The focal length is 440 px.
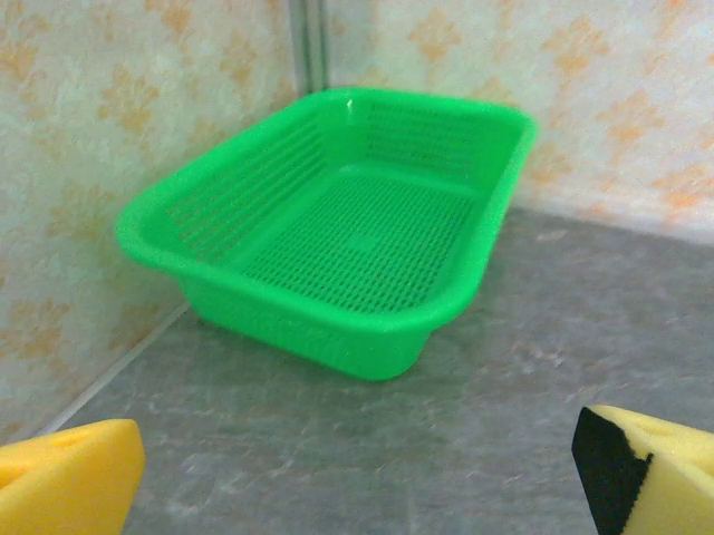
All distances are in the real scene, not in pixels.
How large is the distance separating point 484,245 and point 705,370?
200 millimetres

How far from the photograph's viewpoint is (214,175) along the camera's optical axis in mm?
397

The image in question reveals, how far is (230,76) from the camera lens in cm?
44.6

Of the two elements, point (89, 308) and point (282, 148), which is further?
point (282, 148)

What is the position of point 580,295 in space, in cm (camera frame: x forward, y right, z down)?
(38.2, 20.1, 2.4)

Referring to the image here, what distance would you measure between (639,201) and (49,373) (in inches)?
23.37

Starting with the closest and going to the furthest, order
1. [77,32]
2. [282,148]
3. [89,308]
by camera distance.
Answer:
[77,32] < [89,308] < [282,148]

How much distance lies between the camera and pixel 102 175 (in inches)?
13.60

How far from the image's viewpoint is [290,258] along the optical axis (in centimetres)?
43.3

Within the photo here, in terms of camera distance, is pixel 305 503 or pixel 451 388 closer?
pixel 305 503

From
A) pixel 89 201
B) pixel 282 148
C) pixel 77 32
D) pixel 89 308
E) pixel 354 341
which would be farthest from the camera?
pixel 282 148

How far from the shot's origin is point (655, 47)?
0.402 meters

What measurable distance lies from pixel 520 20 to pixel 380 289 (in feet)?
1.014

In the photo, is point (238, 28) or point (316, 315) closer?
point (316, 315)

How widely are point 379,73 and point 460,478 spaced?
18.07 inches

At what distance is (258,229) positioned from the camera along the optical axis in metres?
0.460

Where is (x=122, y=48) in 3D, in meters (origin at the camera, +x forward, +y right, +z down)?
(0.334, -0.177, -0.170)

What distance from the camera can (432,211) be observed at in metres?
0.492

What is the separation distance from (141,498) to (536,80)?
0.508 meters

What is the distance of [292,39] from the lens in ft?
1.711

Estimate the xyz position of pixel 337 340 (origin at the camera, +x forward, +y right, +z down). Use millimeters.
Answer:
(278, -9, 46)

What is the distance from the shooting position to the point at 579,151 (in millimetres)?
480

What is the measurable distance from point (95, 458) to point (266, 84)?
0.491 metres
